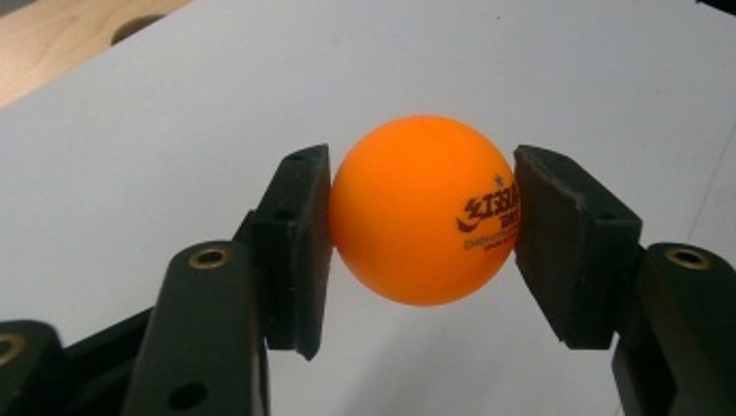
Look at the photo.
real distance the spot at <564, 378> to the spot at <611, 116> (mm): 152
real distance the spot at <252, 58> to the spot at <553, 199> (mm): 214
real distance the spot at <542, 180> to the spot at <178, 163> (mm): 176
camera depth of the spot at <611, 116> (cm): 24.7
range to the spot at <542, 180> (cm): 9.3
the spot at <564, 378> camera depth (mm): 167
